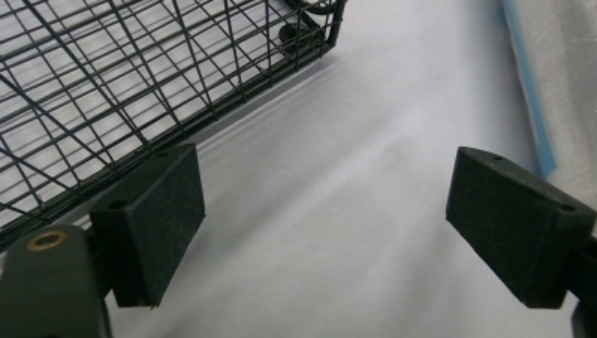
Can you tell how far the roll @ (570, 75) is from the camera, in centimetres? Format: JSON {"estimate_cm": 10.5}
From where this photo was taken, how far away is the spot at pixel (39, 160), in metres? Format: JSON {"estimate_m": 0.115}
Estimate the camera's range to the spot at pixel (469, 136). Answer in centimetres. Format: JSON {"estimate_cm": 13.3}
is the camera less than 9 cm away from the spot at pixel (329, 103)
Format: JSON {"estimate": false}
